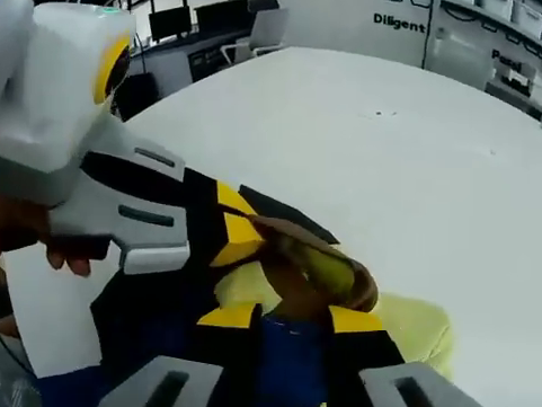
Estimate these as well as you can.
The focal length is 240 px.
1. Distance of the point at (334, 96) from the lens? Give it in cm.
42 centimeters
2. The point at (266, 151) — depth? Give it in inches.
12 inches
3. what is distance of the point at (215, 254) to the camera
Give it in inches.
5 inches
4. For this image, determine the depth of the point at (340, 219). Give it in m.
0.21 meters
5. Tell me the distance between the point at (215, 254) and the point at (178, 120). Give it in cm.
36 centimeters
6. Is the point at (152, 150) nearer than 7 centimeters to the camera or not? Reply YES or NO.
NO
